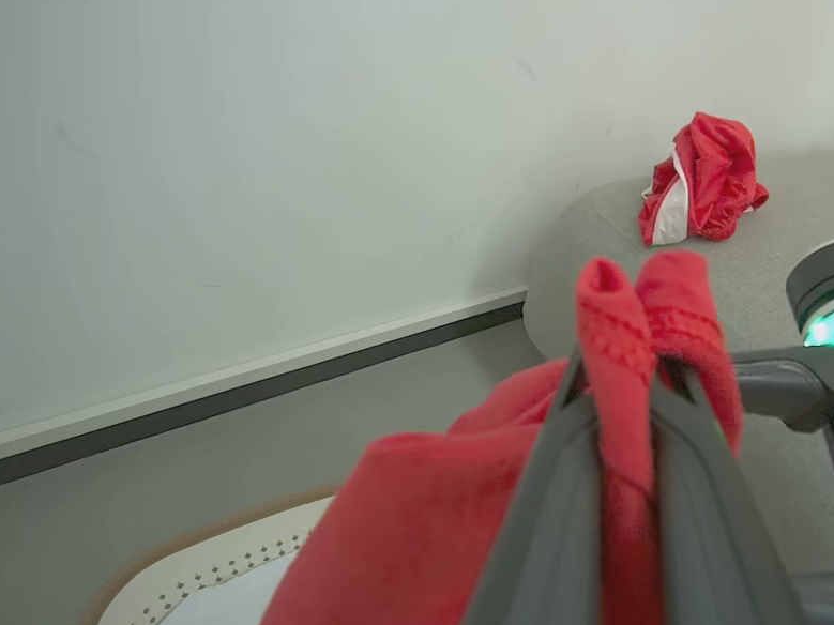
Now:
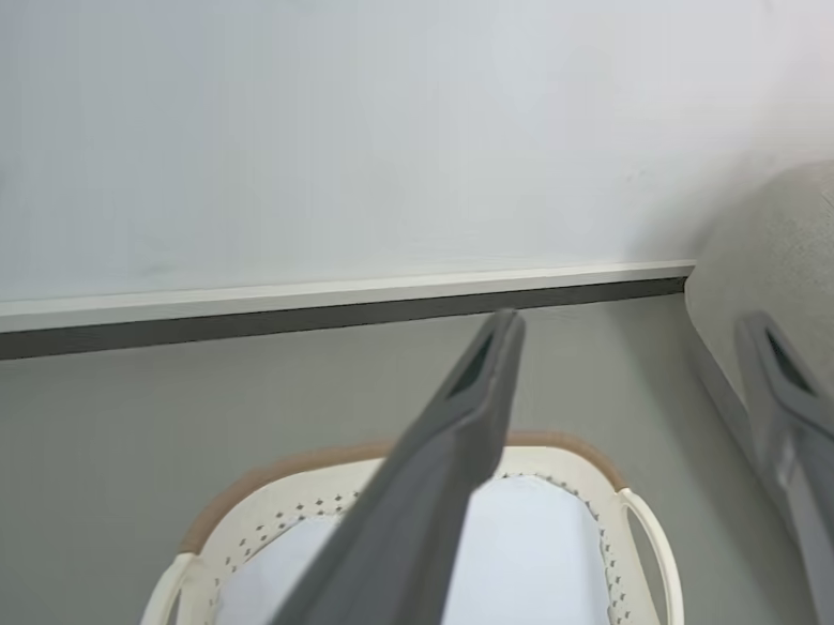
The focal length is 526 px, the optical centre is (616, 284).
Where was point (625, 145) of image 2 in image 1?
[435, 202]
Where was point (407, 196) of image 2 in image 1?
[235, 289]
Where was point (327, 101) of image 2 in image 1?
[134, 226]
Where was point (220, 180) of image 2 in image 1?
[46, 315]
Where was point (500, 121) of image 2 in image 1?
[308, 208]
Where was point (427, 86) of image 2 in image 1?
[228, 194]
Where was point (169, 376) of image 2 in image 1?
[36, 504]
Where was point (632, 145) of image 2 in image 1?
[441, 201]
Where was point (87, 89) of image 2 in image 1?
out of view
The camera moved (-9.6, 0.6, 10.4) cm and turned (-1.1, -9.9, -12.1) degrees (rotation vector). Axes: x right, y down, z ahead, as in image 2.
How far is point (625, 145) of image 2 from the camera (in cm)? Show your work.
Match in image 1: (435, 202)
Lens distortion: small
With the camera's turn undone = (435, 202) rotated by (1.1, 9.9, 12.1) degrees = (552, 170)
Shift in x = 552 - 625 = -73 px
Pixels from centre = 552 - 616 = -64 px
Depth = (focal length * move right - pixels from centre * move ahead) / shift = (526 * (-9.6) - (-64) * 10.4) / (-73) = (-5049.6 - (-665.6)) / (-73) = -4384 / (-73) = 60.1 cm
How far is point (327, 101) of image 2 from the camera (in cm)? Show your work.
Match in image 1: (134, 226)
Lens distortion: too large to triangulate
Estimated depth: about 42.8 cm
